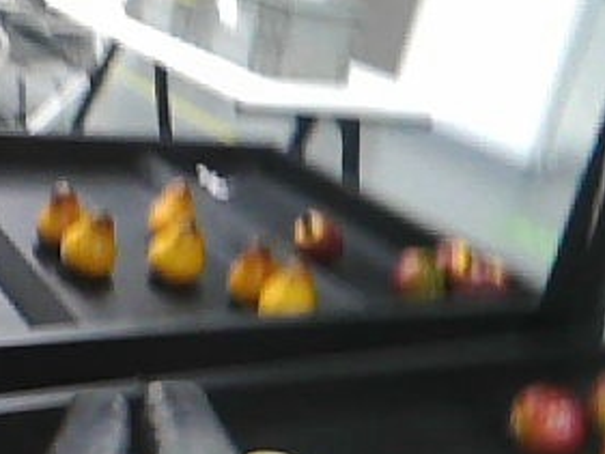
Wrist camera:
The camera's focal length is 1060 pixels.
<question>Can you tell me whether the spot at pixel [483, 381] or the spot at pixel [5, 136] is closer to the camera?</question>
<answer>The spot at pixel [483, 381]</answer>
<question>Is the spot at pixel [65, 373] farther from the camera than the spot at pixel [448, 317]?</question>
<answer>No</answer>
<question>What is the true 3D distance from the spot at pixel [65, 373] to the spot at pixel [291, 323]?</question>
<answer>0.30 m</answer>
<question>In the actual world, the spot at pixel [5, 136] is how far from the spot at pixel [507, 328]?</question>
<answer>0.81 m</answer>
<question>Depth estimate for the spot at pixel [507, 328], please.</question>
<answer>1.44 m</answer>
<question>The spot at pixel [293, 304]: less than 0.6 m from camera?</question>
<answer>No</answer>
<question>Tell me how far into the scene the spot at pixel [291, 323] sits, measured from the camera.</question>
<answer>1.26 m</answer>
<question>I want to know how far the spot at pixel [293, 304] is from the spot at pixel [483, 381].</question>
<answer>0.24 m</answer>
